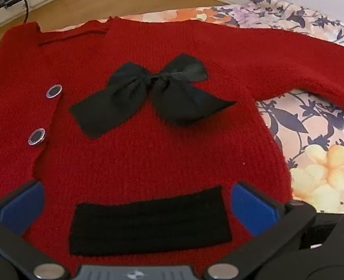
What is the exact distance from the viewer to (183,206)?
225 mm

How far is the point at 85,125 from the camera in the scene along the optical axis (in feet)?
0.962

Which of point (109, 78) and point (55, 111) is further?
point (109, 78)

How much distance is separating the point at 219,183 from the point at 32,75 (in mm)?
282

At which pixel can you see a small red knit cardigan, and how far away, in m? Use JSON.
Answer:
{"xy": [165, 152], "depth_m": 0.264}

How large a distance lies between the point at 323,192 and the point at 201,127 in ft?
0.426

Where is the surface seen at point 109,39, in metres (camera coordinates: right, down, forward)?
(-0.087, -0.143, 0.398)

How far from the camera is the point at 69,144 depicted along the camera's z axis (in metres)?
0.279

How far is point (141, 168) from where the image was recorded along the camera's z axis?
254 mm

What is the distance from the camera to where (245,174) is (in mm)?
235

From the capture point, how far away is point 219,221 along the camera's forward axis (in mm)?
216

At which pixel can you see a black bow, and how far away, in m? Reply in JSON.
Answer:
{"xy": [154, 97], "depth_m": 0.310}

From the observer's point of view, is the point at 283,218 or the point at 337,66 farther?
the point at 337,66

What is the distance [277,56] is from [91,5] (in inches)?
15.93

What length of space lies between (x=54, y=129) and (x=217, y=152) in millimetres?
167

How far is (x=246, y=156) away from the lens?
0.808 ft

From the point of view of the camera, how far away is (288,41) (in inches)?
13.76

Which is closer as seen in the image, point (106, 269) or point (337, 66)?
point (106, 269)

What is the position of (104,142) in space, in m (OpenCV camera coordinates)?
(-0.065, 0.003, 0.277)
